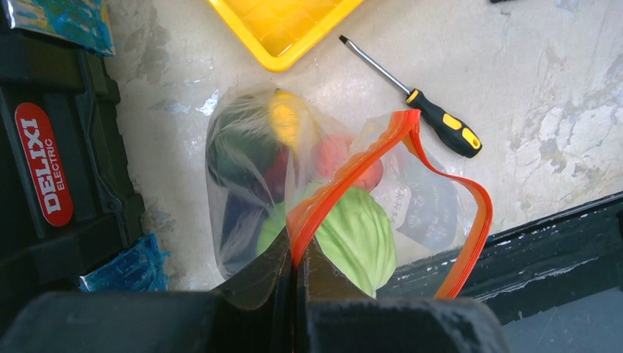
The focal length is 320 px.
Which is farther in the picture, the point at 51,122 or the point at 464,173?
the point at 464,173

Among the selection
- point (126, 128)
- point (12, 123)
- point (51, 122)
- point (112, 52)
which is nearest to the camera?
point (12, 123)

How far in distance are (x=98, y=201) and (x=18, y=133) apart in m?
0.067

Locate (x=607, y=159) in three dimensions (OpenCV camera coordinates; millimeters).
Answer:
(373, -24, 400)

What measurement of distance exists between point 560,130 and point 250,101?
1.230ft

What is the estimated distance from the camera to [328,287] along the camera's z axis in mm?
77

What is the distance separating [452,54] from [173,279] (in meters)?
0.411

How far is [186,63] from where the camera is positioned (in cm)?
32.8

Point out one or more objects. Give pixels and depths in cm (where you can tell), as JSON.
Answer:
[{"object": "pale green cabbage", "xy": [360, 235], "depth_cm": 20.2}, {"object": "orange-red fruit", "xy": [338, 158]}]

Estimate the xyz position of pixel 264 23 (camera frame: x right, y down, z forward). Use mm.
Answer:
(-53, -160, 328)

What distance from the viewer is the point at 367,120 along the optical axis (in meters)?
0.355

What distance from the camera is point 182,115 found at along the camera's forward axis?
1.104ft

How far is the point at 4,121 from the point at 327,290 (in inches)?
8.55

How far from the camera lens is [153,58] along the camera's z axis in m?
0.324

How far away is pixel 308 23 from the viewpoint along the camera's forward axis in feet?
1.091

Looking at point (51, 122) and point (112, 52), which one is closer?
point (51, 122)

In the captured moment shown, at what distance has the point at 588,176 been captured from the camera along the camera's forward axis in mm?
402

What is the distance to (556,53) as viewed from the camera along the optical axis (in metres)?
0.371
